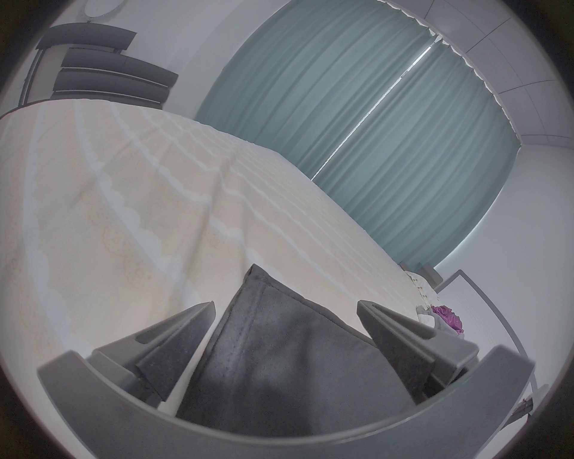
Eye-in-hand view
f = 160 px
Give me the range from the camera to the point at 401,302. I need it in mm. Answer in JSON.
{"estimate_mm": 398}
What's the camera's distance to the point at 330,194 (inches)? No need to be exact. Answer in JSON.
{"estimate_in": 56}
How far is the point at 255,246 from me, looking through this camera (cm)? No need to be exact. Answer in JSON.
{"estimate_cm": 16}
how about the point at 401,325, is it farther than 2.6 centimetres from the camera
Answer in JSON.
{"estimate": true}
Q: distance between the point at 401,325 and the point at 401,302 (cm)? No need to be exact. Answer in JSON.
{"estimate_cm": 50}
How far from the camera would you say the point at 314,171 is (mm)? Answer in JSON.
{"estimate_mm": 1410}
